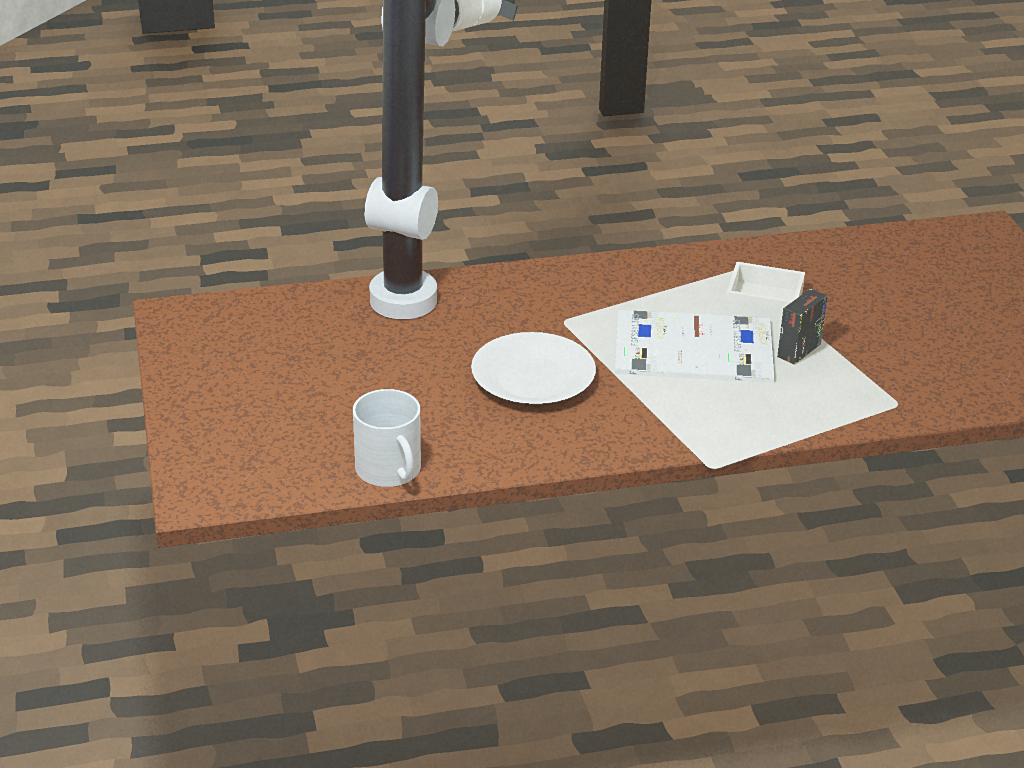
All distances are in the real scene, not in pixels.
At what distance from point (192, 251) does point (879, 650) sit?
1963 millimetres

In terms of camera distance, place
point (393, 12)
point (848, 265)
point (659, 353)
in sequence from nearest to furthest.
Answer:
point (393, 12)
point (659, 353)
point (848, 265)

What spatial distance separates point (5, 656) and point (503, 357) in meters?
1.17

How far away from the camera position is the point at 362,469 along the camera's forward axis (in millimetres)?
2452

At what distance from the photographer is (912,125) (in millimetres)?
4965

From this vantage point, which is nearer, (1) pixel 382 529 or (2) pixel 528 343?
(2) pixel 528 343

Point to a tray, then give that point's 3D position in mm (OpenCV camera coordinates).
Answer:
(762, 290), at (394, -147, 2860)

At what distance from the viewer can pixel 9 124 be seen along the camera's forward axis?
16.008 feet

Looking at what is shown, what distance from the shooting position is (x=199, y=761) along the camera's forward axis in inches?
119.99

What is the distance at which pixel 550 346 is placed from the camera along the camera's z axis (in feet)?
8.87

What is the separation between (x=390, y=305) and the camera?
2.76 metres

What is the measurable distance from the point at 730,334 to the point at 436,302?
454 millimetres

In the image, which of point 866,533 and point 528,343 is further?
point 866,533

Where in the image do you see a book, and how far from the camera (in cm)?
(694, 346), 271.9 cm

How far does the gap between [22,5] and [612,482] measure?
345.0 cm

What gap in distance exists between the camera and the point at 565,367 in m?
2.68

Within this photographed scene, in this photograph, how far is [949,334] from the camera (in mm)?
2775

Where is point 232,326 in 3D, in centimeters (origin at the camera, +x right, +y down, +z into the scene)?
(-42.4, -8.7, 275.8)

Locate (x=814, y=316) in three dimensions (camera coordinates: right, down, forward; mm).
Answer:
(447, -100, 2686)
